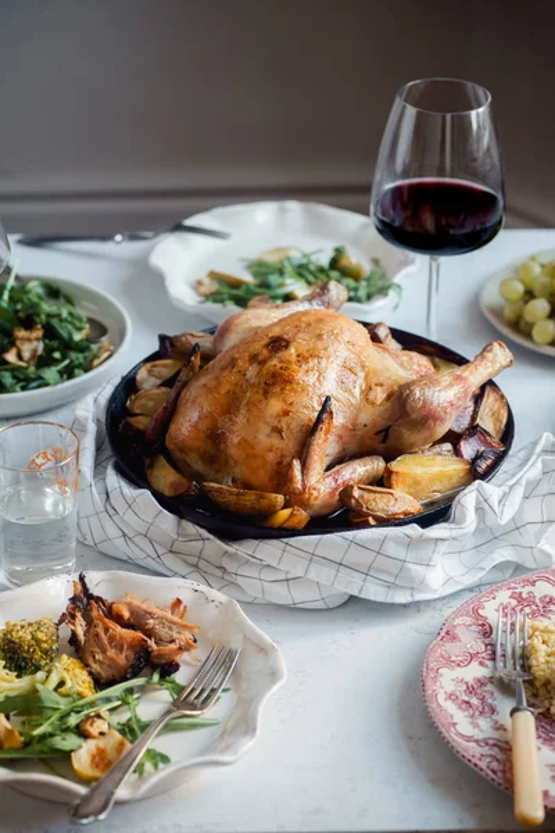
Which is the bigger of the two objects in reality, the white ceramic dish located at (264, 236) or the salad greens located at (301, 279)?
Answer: white ceramic dish
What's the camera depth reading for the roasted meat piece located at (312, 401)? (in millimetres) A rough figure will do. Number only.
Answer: 1079
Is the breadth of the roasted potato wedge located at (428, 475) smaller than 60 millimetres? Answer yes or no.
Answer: yes
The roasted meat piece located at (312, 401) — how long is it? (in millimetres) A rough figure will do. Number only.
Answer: 238
